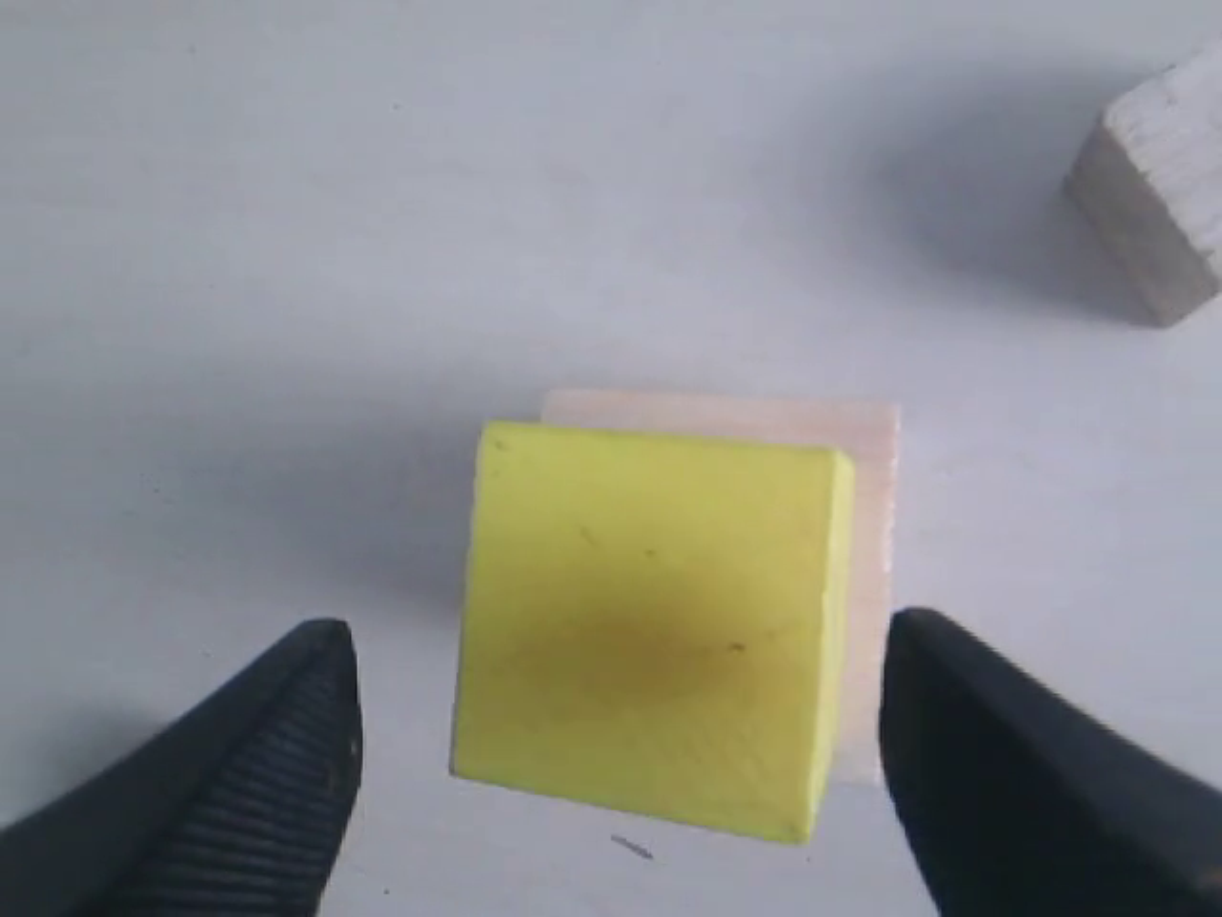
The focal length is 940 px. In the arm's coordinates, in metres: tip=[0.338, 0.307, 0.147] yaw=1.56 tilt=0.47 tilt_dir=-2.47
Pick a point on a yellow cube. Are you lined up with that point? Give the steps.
Yellow cube: at (659, 577)
Where the gripper would land: (669, 637)
Error right in the picture ≈ -0.002 m
Error up in the picture ≈ 0.009 m
Picture right, in the arm's axes = (cos(yaw), sin(yaw)) = (cos(1.56), sin(1.56)) = (0.011, 1.000)
Picture up, in the arm's axes = (-sin(yaw), cos(yaw)) = (-1.000, 0.011)
Move = error right × picture right + error up × picture up = -0.002 × (0.011, 1.000) + 0.009 × (-1.000, 0.011) = (-0.009, -0.002) m
Goal = tip + move = (0.338, 0.307) + (-0.009, -0.002) = (0.329, 0.305) m
Distance to move = √((-0.009)² + (-0.002)²) = 0.009 m
Lined up (within 0.02 m)? 0.009 < 0.02, so yes
